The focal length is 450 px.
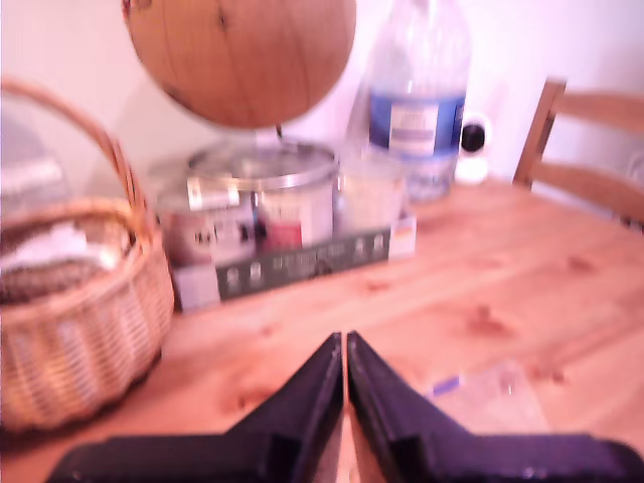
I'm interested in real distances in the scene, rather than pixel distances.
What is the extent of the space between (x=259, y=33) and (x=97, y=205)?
0.742 feet

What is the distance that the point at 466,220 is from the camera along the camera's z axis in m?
0.66

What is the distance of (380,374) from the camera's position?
0.10 meters

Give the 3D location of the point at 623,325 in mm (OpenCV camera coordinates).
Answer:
(291, 78, 452)

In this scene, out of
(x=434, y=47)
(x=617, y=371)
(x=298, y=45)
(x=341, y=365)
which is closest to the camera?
(x=341, y=365)

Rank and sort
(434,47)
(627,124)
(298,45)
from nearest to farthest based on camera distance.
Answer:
(298,45) < (434,47) < (627,124)

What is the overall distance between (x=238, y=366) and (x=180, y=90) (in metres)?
0.29

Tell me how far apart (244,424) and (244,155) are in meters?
0.50

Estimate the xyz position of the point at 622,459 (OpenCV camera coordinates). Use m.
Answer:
(0.034, 0.025, 0.053)

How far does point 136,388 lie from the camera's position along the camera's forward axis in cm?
39.1

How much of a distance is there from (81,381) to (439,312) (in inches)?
12.96

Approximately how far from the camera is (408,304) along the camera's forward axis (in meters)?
0.49

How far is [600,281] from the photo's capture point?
51.9 centimetres

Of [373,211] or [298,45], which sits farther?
[373,211]

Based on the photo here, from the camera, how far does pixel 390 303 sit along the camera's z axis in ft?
1.60

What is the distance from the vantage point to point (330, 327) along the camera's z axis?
45.5cm

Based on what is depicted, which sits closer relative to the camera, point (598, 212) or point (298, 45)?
point (298, 45)

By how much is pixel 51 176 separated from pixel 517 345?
0.59m

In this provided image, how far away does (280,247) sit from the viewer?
1.701 feet

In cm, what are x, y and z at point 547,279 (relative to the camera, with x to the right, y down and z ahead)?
(25.1, 3.7, 52.5)

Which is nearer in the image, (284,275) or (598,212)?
(284,275)

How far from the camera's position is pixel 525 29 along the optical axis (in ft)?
2.80

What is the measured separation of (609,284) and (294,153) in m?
0.39
